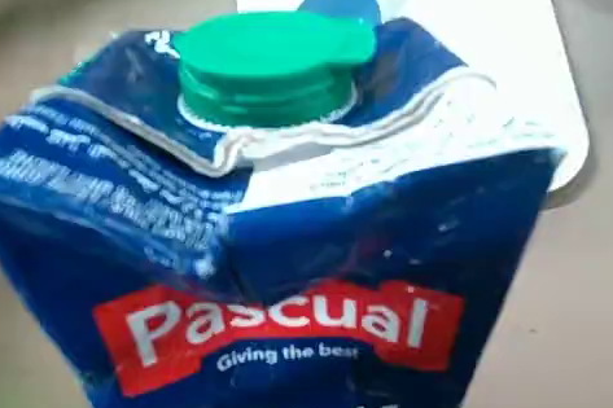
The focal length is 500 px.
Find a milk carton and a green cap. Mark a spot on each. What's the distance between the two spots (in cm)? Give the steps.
Milk carton: at (290, 336), depth ≈ 7.6 cm
Green cap: at (267, 66), depth ≈ 7.6 cm
Gap across the image ≈ 4.1 cm
Depth gap = 7.6 - 7.6 = 0.0 cm
Distance = √(gap across the image² + depth gap²) = √(4.1² + 0.0²) = 4.1 cm
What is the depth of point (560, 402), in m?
0.342
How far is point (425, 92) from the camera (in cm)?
7.2
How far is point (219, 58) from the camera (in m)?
0.078
